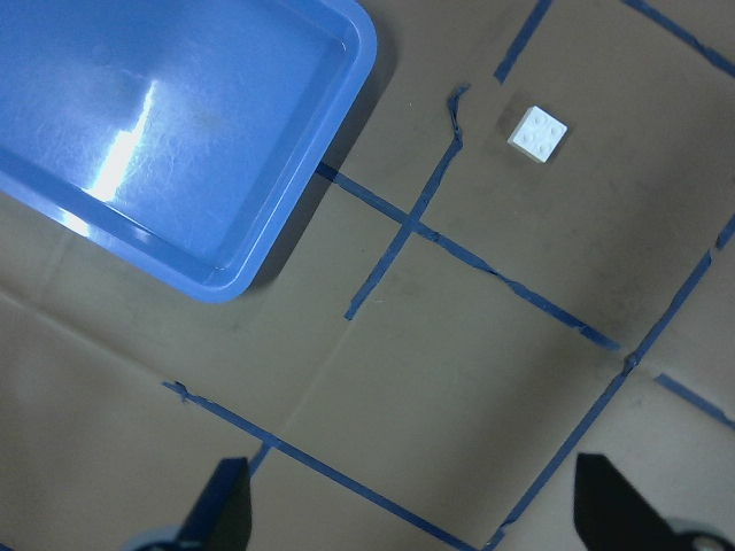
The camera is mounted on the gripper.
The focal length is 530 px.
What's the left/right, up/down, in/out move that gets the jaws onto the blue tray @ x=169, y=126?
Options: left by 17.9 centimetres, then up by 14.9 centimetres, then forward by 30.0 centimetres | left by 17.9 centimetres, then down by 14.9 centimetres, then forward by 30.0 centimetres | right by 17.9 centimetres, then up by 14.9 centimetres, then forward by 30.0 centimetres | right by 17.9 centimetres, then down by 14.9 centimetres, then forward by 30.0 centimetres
left by 17.9 centimetres, then up by 14.9 centimetres, then forward by 30.0 centimetres

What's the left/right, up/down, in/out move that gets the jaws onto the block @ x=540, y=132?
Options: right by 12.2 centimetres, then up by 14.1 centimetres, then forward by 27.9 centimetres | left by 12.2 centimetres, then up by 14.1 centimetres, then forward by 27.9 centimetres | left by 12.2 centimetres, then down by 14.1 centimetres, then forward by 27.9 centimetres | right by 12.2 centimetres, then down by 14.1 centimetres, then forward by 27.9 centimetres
right by 12.2 centimetres, then up by 14.1 centimetres, then forward by 27.9 centimetres

